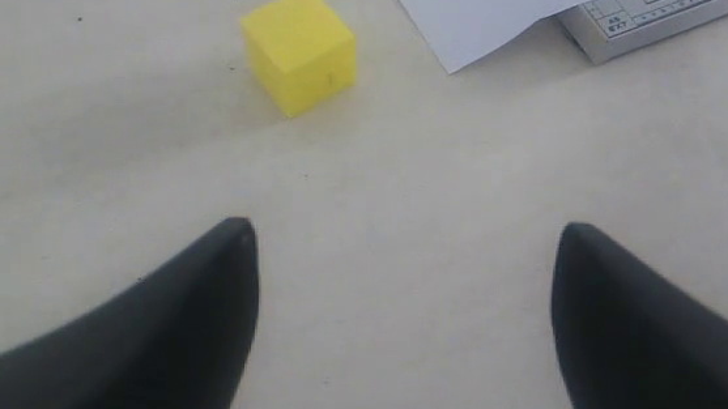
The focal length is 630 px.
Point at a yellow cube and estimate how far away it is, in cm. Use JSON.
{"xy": [301, 45], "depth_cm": 45.0}
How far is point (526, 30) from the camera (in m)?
0.553
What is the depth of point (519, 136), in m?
0.496
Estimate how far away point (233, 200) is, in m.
0.451
